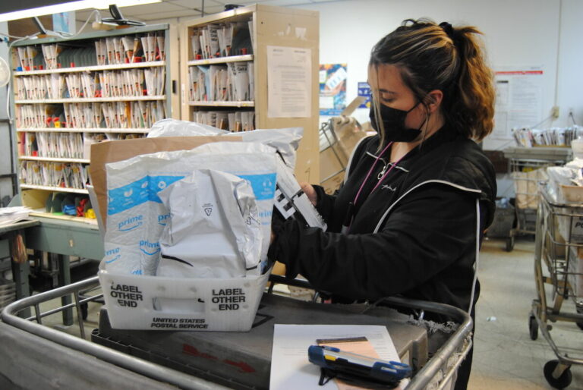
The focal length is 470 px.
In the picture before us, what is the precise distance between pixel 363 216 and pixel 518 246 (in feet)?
16.5

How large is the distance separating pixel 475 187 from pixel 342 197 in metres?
0.43

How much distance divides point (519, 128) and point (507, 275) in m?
2.06

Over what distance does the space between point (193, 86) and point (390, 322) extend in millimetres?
2906

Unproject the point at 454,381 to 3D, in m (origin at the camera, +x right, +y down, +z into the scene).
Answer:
(0.34, 0.39, 1.00)

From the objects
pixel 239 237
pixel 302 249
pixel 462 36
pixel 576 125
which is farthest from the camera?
pixel 576 125

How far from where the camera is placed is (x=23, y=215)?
10.9ft

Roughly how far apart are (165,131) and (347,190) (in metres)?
0.55

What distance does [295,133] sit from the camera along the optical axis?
3.76 feet

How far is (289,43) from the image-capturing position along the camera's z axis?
317cm

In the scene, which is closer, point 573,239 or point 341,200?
point 341,200

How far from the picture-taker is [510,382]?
8.78 feet

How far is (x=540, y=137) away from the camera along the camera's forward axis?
539cm

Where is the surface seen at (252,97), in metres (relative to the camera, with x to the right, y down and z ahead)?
(-0.27, -0.67, 3.22)

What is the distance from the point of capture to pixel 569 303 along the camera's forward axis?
375 centimetres

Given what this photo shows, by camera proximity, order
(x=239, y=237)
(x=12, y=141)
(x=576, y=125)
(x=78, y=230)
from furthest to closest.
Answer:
(x=576, y=125) > (x=12, y=141) > (x=78, y=230) > (x=239, y=237)

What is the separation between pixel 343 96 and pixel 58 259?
4.72m

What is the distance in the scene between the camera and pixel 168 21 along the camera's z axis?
868cm

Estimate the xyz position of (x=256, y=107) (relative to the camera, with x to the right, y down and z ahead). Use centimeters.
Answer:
(-24, -59, 316)

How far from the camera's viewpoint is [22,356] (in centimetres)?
94

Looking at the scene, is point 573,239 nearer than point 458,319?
No

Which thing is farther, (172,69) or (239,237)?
(172,69)

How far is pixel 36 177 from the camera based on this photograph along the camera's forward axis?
416 cm
